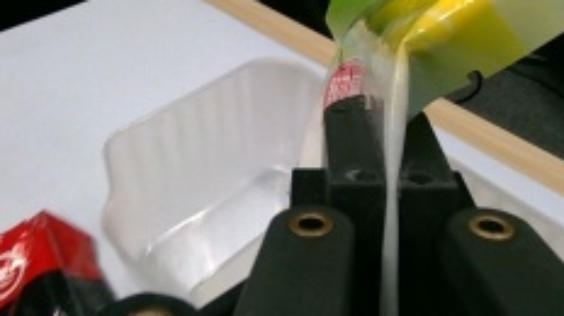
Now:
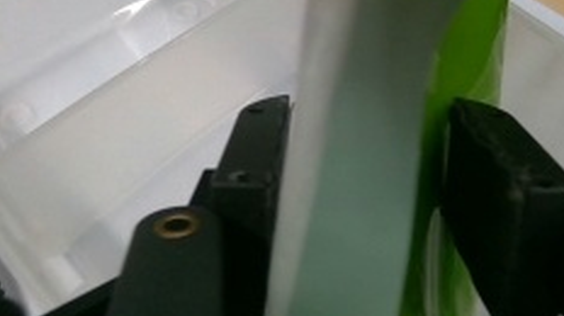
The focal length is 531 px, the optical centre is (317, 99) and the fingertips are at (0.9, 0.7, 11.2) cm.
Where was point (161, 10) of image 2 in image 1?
[257, 188]
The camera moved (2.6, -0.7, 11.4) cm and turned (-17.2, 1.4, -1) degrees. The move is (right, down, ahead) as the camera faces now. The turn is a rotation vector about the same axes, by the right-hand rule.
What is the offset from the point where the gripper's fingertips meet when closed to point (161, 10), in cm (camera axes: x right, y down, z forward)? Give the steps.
Match in image 1: (257, 188)
Lens distortion: small
With the camera's turn undone = (257, 188) rotated by (17.2, -1.4, 1) degrees = (244, 26)
Parallax in x = 244 - 161 = 83 px
Pixels from centre = 244 - 317 = -73 px
Depth = (focal length * move right - pixels from centre * move ahead) / parallax = (531 * 2.6 - (-73) * 11.4) / 83 = (1380.6 - (-832.2)) / 83 = 2212.8 / 83 = 26.7 cm
Right of the camera = (x - centre x) * depth / focal length = (161 - 317) * 26.7 / 531 = -7.8 cm
Down from the camera = (y - centre y) * depth / focal length = (10 - 99) * 26.7 / 531 = -4.5 cm
Offset = (right, down, depth) - fingertips = (-7.8, -4.5, 26.7) - (0.9, 0.7, 11.2) = (-8.7, -5.2, 15.5) cm
Between the fingers? no
